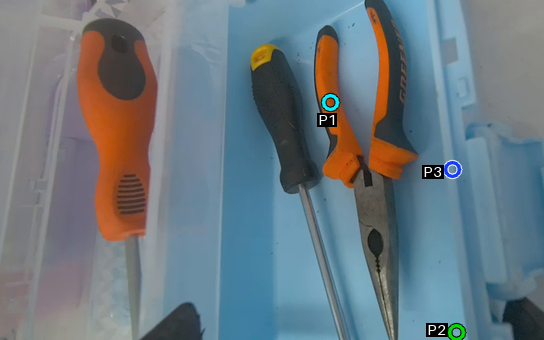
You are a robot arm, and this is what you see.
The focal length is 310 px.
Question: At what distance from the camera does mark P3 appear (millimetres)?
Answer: About 81 millimetres.

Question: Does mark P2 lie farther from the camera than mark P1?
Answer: No.

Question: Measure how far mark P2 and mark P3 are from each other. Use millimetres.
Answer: About 90 millimetres.

